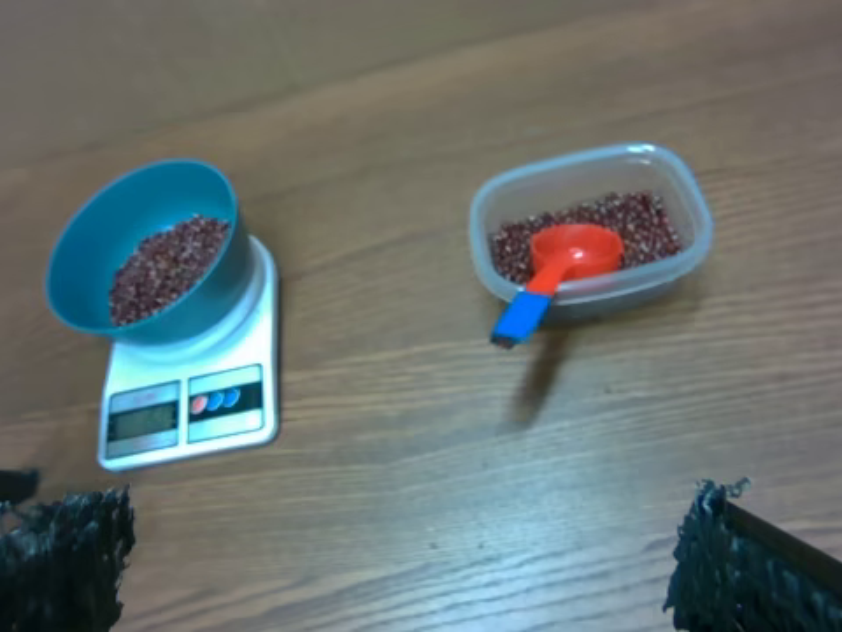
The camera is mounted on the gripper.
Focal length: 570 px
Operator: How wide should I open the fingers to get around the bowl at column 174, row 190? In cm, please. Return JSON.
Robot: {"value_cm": 16.8}
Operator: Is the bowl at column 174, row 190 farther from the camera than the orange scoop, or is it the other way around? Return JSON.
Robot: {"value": "bowl"}
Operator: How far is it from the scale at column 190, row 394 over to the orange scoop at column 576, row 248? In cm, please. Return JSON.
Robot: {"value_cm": 32.5}
